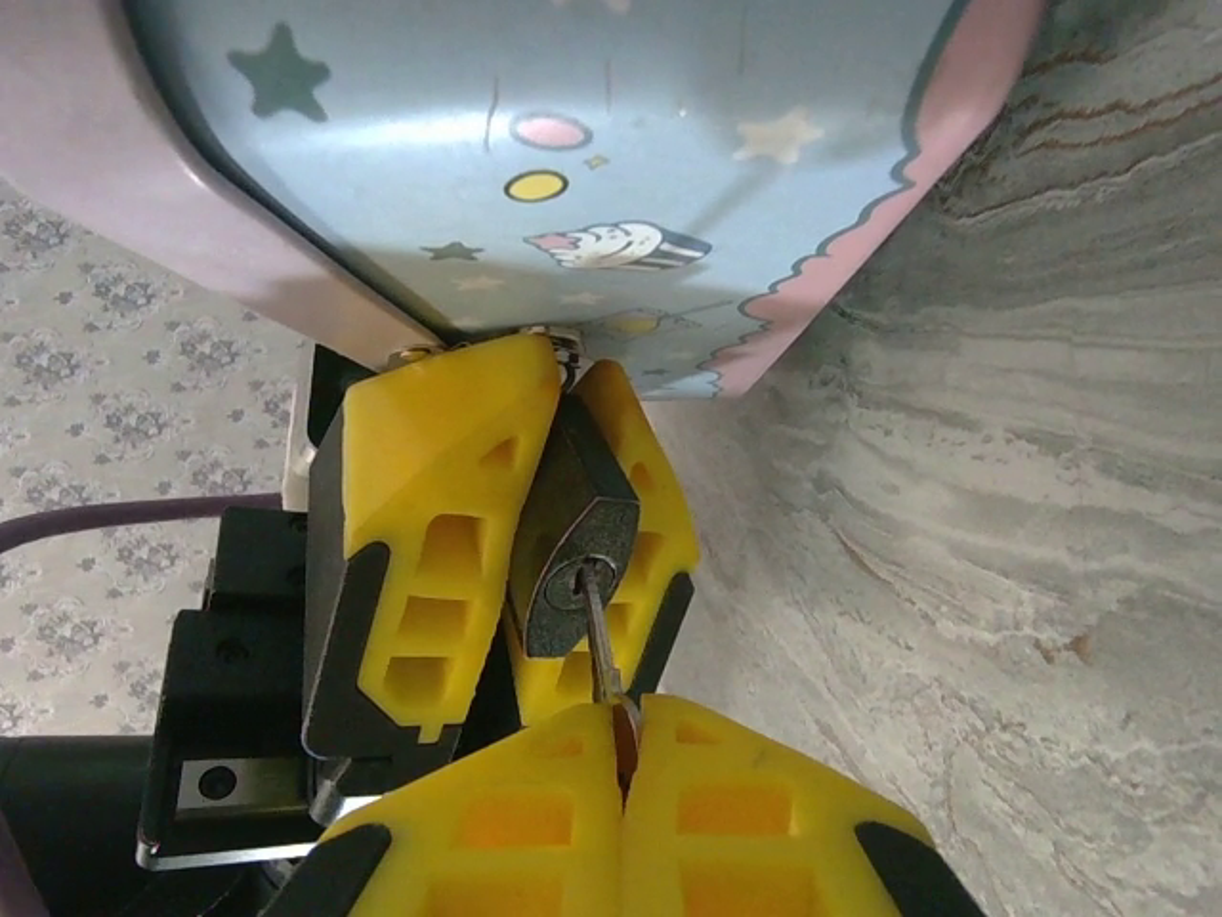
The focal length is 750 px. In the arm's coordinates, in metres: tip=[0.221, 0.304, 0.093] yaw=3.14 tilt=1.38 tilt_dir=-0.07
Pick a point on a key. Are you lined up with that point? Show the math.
Key: at (604, 661)
Going straight down, the gripper lands at: (1132, 660)
Offset right in the image ≈ -0.011 m
Offset up in the image ≈ 0.005 m
Image right, in the arm's axes = (cos(yaw), sin(yaw)) = (cos(3.14), sin(3.14)) = (-1.000, 0.002)
Image up, in the arm's axes = (-sin(yaw), cos(yaw)) = (-0.002, -1.000)
Move = offset right × image right + offset up × image up = -0.011 × (-1.000, 0.002) + 0.005 × (-0.002, -1.000) = (0.011, -0.005) m
Target = tip + move = (0.221, 0.304) + (0.011, -0.005) = (0.232, 0.299) m
Distance to move = √(0.011² + (-0.005)²) = 0.012 m
Lined up (within 0.02 m)? 0.012 < 0.02, so yes
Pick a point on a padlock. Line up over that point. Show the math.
Padlock: at (569, 545)
Going straight down, the gripper lands at: (1132, 660)
Offset right in the image ≈ -0.021 m
Offset up in the image ≈ 0.018 m
Image right, in the arm's axes = (cos(yaw), sin(yaw)) = (cos(3.14), sin(3.14)) = (-1.000, 0.002)
Image up, in the arm's axes = (-sin(yaw), cos(yaw)) = (-0.002, -1.000)
Move = offset right × image right + offset up × image up = -0.021 × (-1.000, 0.002) + 0.018 × (-0.002, -1.000) = (0.021, -0.018) m
Target = tip + move = (0.221, 0.304) + (0.021, -0.018) = (0.242, 0.286) m
Distance to move = √(0.021² + (-0.018)²) = 0.028 m
Lined up to begin with (within 0.02 m)? 0.028 ≥ 0.02, so no
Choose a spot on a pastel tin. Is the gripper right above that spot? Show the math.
Pastel tin: at (573, 153)
Going straight down, the gripper lands at: (1132, 660)
Offset right in the image ≈ 0.001 m
Offset up in the image ≈ 0.069 m
Image right, in the arm's axes = (cos(yaw), sin(yaw)) = (cos(3.14), sin(3.14)) = (-1.000, 0.002)
Image up, in the arm's axes = (-sin(yaw), cos(yaw)) = (-0.002, -1.000)
Move = offset right × image right + offset up × image up = 0.001 × (-1.000, 0.002) + 0.069 × (-0.002, -1.000) = (-0.001, -0.069) m
Target = tip + move = (0.221, 0.304) + (-0.001, -0.069) = (0.220, 0.235) m
Distance to move = √((-0.001)² + (-0.069)²) = 0.069 m
Lined up (within 0.02 m)? 0.069 ≥ 0.02, so no
